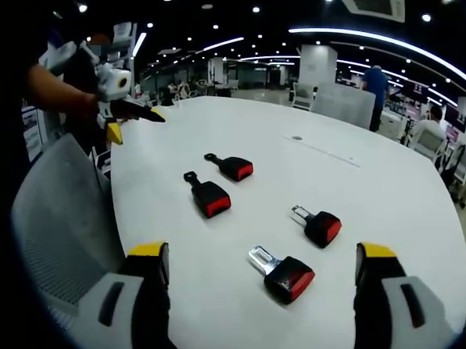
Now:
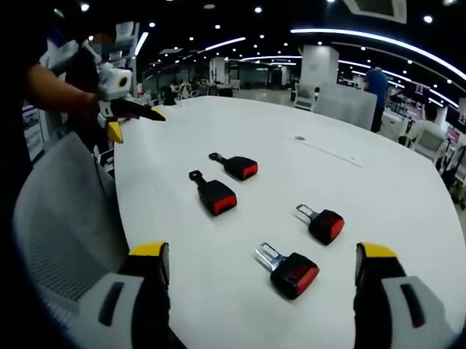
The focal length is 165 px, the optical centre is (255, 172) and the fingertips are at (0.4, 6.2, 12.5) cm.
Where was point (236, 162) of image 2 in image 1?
[231, 162]
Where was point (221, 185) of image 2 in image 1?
[215, 186]
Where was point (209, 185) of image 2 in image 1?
[204, 186]
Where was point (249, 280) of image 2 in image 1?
[244, 284]
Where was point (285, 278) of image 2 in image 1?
[279, 282]
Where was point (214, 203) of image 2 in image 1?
[208, 205]
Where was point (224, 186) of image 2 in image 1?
[218, 187]
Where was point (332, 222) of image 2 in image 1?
[329, 225]
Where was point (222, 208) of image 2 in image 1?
[216, 210]
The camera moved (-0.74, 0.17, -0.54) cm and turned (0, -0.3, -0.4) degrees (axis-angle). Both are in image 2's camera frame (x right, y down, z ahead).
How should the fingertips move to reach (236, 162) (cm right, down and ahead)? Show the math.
Match in image 1: (231, 162)
Lens distortion: small
Without the rotation = (231, 162) rotated by (0, 0.3, 0.4) degrees = (232, 162)
Parallax in x = 232 - 236 = -4 px, too small to triangulate
Estimated depth ≈ 36.7 cm
Right of the camera ≈ -4.3 cm
Down from the camera ≈ -2.4 cm
Offset = (right, down, depth) - fingertips = (-4.3, -2.4, 36.7) - (0.4, 6.2, 12.5) = (-4.7, -8.6, 24.2) cm
Between the fingers? no
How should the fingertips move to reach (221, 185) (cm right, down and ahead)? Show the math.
Match in image 1: (215, 186)
Lens distortion: small
Without the rotation = (215, 186) rotated by (0, 0.3, 0.4) degrees = (216, 186)
Parallax in x = 216 - 221 = -5 px, too small to triangulate
Estimated depth ≈ 29.3 cm
Right of the camera = (x - centre x) × depth / focal length = (221 - 255) × 29.3 / 165 = -6.0 cm
Down from the camera = (y - centre y) × depth / focal length = (185 - 172) × 29.3 / 165 = 2.3 cm
Offset = (right, down, depth) - fingertips = (-6.0, 2.3, 29.3) - (0.4, 6.2, 12.5) = (-6.4, -3.9, 16.8) cm
Between the fingers? no
